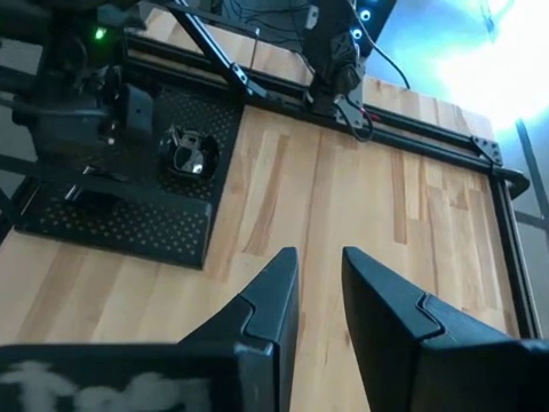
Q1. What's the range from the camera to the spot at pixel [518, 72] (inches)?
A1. 105.7

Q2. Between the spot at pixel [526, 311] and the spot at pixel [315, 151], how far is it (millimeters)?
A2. 422

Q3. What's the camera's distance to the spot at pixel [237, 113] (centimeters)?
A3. 65.0

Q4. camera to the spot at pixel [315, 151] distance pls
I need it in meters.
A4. 0.650

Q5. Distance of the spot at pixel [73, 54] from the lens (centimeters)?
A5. 35.5

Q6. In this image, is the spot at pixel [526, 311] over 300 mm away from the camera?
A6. Yes.

